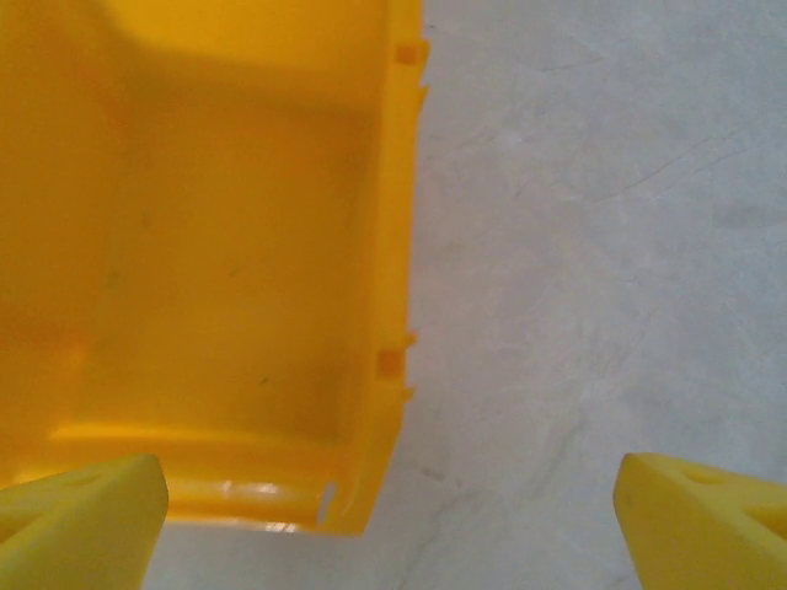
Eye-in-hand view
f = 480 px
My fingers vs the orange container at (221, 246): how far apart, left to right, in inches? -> It's 3 in left.
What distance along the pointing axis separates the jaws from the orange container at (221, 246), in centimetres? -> 12 cm forward.
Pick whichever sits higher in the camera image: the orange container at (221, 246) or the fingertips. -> In the camera image, the orange container at (221, 246) appears higher than the fingertips.
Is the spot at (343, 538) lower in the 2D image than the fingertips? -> Yes.
